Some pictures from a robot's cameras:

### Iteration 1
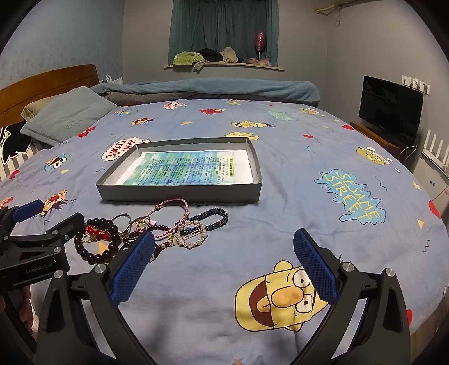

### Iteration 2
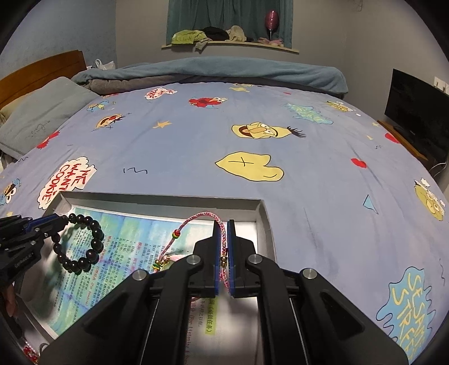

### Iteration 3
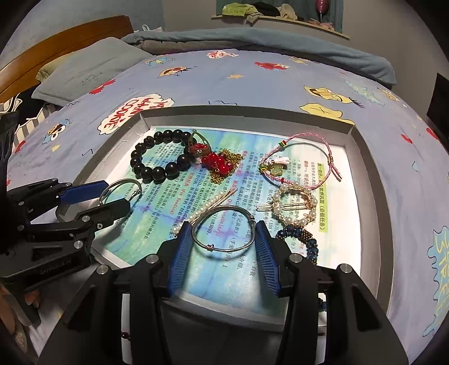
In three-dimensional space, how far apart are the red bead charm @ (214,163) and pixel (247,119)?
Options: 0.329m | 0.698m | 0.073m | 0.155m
0.073m
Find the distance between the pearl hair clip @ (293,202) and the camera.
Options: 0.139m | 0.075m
0.139m
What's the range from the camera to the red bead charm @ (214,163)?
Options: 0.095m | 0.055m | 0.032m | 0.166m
0.166m
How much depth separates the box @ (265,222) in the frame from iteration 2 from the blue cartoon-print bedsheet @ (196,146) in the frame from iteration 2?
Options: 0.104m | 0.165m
0.165m
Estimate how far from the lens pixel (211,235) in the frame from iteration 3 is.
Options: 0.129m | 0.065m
0.129m
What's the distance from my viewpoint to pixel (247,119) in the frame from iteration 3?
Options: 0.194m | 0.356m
0.194m
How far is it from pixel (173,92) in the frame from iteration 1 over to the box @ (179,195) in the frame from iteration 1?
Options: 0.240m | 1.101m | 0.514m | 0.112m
1.101m
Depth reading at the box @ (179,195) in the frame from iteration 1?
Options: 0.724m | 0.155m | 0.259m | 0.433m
0.259m
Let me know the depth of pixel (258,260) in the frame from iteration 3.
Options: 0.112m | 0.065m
0.112m
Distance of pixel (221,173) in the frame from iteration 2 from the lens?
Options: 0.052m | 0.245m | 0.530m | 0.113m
0.245m
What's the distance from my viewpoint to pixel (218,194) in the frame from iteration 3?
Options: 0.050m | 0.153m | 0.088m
0.153m
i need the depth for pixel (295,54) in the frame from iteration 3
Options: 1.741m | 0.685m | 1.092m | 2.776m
0.685m
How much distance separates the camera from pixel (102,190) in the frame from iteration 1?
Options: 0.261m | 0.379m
0.261m
